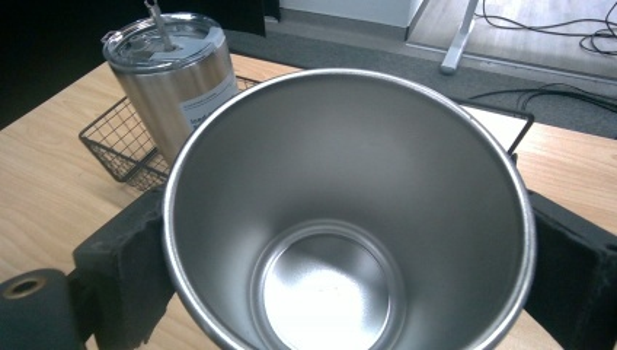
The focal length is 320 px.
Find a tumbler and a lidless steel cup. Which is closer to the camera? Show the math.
Tumbler: pixel (170, 72), depth ≈ 21.7 cm
Lidless steel cup: pixel (349, 219), depth ≈ 11.8 cm
Depths: 11.8 < 21.7
Closer to the camera: lidless steel cup
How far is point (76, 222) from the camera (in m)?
0.337
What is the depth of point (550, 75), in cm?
143.8
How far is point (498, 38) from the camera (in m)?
1.646
